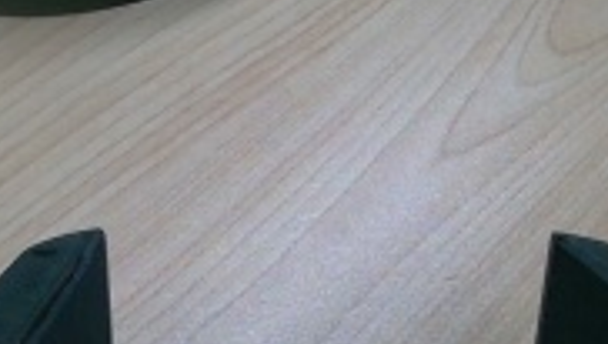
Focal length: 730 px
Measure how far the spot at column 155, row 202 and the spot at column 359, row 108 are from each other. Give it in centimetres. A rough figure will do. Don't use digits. Five centimetres.
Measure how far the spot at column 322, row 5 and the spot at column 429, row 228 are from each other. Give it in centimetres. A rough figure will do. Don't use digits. Eight centimetres.
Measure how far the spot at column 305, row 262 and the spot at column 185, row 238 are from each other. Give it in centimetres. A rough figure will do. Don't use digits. Three centimetres.
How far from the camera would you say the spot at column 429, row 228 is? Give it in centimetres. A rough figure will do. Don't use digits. Sixteen centimetres.
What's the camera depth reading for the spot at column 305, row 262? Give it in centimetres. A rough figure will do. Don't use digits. Fifteen centimetres.
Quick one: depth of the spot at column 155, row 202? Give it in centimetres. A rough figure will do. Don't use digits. Sixteen centimetres.
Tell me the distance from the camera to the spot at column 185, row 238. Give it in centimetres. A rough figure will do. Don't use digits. Sixteen centimetres.
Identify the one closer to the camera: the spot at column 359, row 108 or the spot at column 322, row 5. The spot at column 359, row 108.
